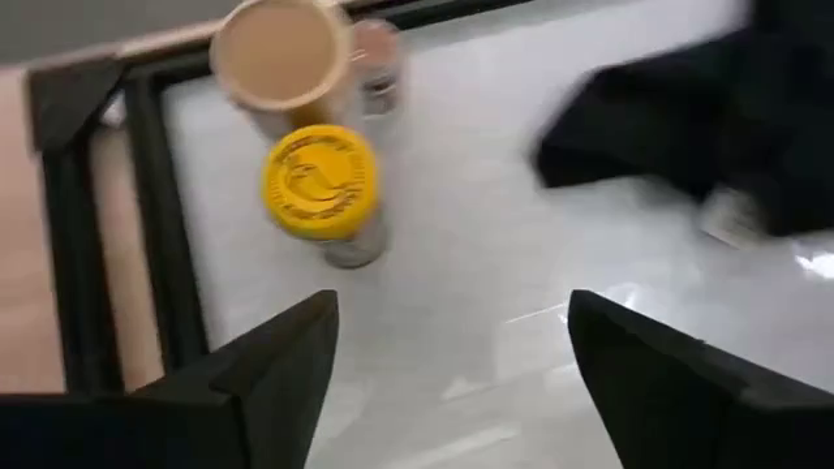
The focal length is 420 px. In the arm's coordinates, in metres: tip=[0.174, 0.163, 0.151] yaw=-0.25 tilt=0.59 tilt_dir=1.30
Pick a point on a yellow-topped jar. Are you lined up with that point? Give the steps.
Yellow-topped jar: pixel (319, 183)
Where the gripper would land: (435, 329)
Offset right in the picture ≈ -0.050 m
Offset up in the picture ≈ 0.055 m
Picture right, in the arm's axes = (cos(yaw), sin(yaw)) = (cos(-0.25), sin(-0.25)) = (0.969, -0.247)
Picture up, in the arm's axes = (-sin(yaw), cos(yaw)) = (0.247, 0.969)
Move = offset right × picture right + offset up × picture up = -0.050 × (0.969, -0.247) + 0.055 × (0.247, 0.969) = (-0.035, 0.066) m
New position = tip + move = (0.174, 0.163) + (-0.035, 0.066) = (0.139, 0.229) m
Length of the move = √((-0.035)² + 0.066²) = 0.075 m
Lined up (within 0.02 m)? 0.075 ≥ 0.02, so no
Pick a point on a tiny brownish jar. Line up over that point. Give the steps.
Tiny brownish jar: pixel (377, 59)
Where the gripper would land: (435, 329)
Offset right in the picture ≈ -0.035 m
Offset up in the picture ≈ 0.157 m
Picture right, in the arm's axes = (cos(yaw), sin(yaw)) = (cos(-0.25), sin(-0.25)) = (0.969, -0.247)
Picture up, in the arm's axes = (-sin(yaw), cos(yaw)) = (0.247, 0.969)
Move = offset right × picture right + offset up × picture up = -0.035 × (0.969, -0.247) + 0.157 × (0.247, 0.969) = (0.005, 0.161) m
New position = tip + move = (0.174, 0.163) + (0.005, 0.161) = (0.179, 0.324) m
Length of the move = √(0.005² + 0.161²) = 0.161 m
Lined up before the move (within 0.02 m)? 0.161 ≥ 0.02, so no
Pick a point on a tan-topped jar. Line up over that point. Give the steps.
Tan-topped jar: pixel (280, 52)
Where the gripper would land: (435, 329)
Offset right in the picture ≈ -0.071 m
Offset up in the picture ≈ 0.115 m
Picture right, in the arm's axes = (cos(yaw), sin(yaw)) = (cos(-0.25), sin(-0.25)) = (0.969, -0.247)
Picture up, in the arm's axes = (-sin(yaw), cos(yaw)) = (0.247, 0.969)
Move = offset right × picture right + offset up × picture up = -0.071 × (0.969, -0.247) + 0.115 × (0.247, 0.969) = (-0.040, 0.129) m
New position = tip + move = (0.174, 0.163) + (-0.040, 0.129) = (0.134, 0.292) m
Length of the move = √((-0.040)² + 0.129²) = 0.135 m
Lined up before the move (within 0.02 m)? 0.135 ≥ 0.02, so no
